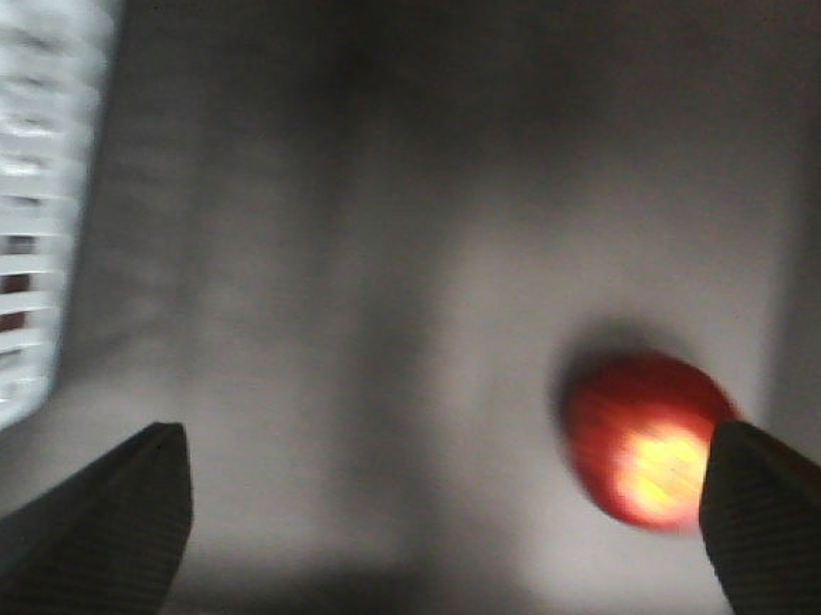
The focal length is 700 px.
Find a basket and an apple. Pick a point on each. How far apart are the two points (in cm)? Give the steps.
Basket: pixel (39, 192), depth ~ 28.4 cm
Apple: pixel (648, 443), depth ~ 27.6 cm
Offset across the image ~ 26.1 cm
Depth offset = 28.4 - 27.6 = 0.8 cm
Distance = sqrt(offset across the image**2 + depth offset**2) = sqrt(26.1**2 + 0.8**2) = 26.1 cm
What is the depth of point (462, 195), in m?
0.344
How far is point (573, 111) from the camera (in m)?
0.341
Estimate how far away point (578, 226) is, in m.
0.344
